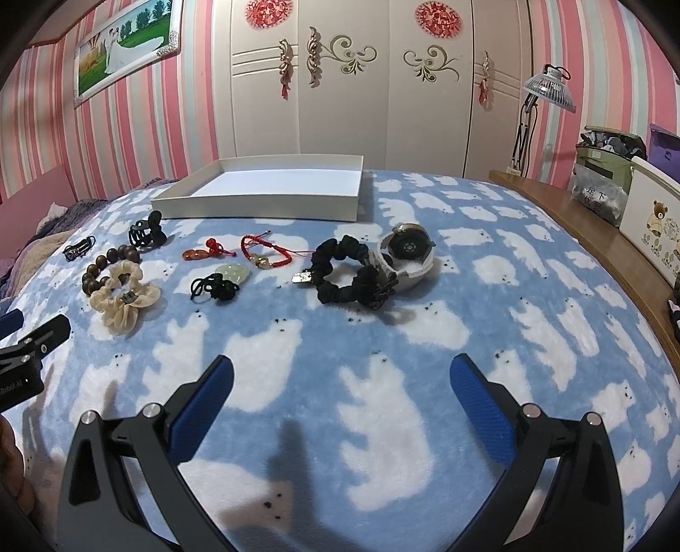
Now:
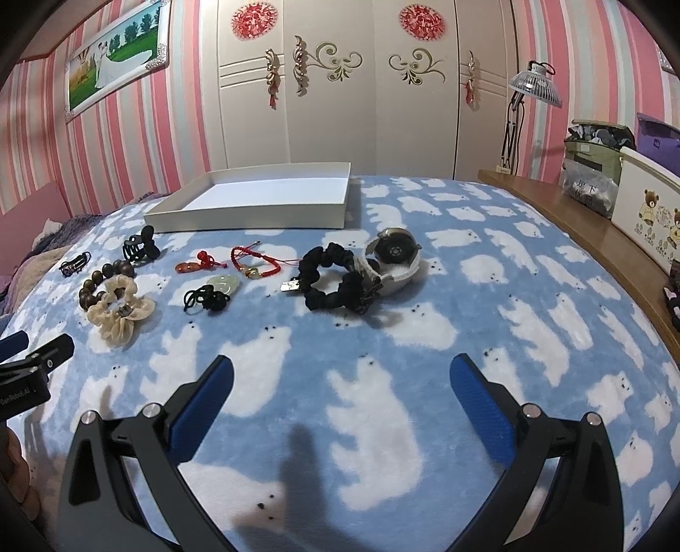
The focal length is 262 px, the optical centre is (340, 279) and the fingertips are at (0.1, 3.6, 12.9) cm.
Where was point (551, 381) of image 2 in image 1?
[559, 386]
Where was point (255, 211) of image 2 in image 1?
[266, 200]
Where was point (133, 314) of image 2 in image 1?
[138, 301]
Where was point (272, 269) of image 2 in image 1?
[283, 260]
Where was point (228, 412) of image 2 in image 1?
[235, 407]
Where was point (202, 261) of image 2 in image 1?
[210, 249]
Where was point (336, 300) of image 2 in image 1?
[350, 294]
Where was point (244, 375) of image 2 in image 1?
[251, 370]
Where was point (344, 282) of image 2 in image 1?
[359, 276]
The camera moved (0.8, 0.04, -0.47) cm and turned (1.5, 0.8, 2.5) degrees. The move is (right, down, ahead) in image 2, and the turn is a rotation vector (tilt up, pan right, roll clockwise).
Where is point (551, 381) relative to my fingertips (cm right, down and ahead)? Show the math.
In image 1: (559, 386)
Lens distortion: too large to triangulate
Depth ~ 14.2 cm
Right of the camera ~ 16.4 cm
Down from the camera ~ 8.0 cm
Offset = (right, down, depth) - fingertips = (16.4, 8.0, 14.2) - (0.1, 3.6, 12.9) = (16.3, 4.4, 1.3) cm
Would the fingertips close on that exact spot? no
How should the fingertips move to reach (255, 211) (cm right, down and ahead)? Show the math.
In image 1: (266, 200)
Lens distortion: small
Without the rotation = (266, 200) rotated by (-1.5, -0.8, -2.5) degrees = (259, 210)
Disparity in x = 259 - 255 = 4 px, too small to triangulate
Depth ~ 32.5 cm
Right of the camera ~ -11.2 cm
Down from the camera ~ -9.0 cm
Offset = (right, down, depth) - fingertips = (-11.2, -9.0, 32.5) - (0.1, 3.6, 12.9) = (-11.3, -12.6, 19.6) cm
Would the fingertips close on that exact spot? no
